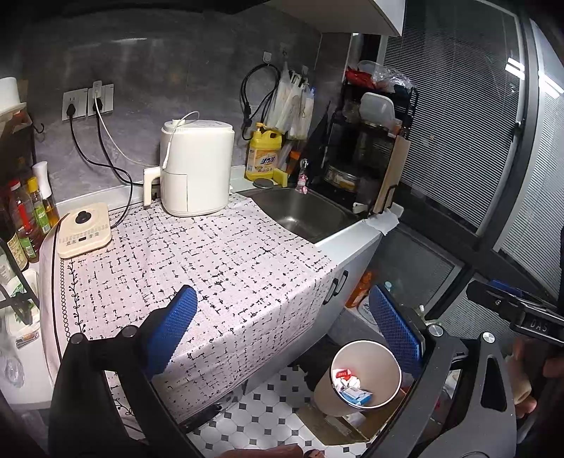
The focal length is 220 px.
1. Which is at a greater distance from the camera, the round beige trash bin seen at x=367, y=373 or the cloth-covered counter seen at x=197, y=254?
the round beige trash bin
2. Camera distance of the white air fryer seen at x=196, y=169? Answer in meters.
0.514 meters
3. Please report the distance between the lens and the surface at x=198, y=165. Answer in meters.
0.514 meters
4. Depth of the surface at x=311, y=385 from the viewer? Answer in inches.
39.5 inches
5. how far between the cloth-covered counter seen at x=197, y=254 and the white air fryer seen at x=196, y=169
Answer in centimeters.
21.5 centimeters
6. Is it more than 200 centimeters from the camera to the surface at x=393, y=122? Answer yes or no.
no
